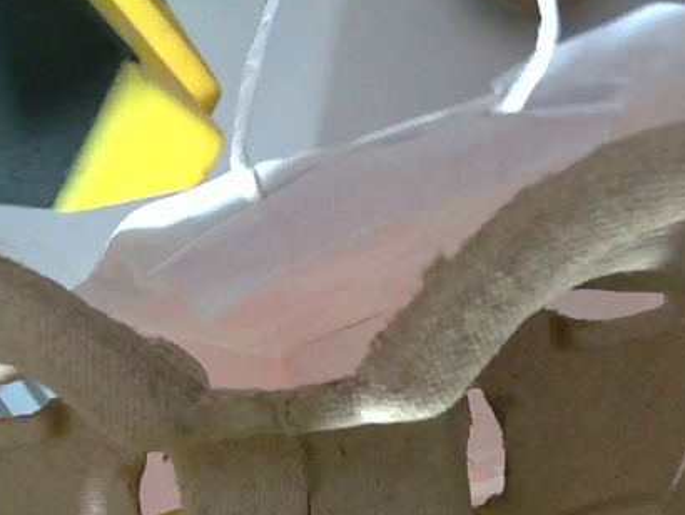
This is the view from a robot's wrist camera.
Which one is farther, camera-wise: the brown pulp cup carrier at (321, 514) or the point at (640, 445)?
the point at (640, 445)
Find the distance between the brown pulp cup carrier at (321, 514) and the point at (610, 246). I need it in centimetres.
~3.9 cm
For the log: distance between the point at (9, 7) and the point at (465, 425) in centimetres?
~10.5 cm
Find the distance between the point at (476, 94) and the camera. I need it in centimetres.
~45.7 cm
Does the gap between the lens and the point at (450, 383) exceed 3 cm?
yes
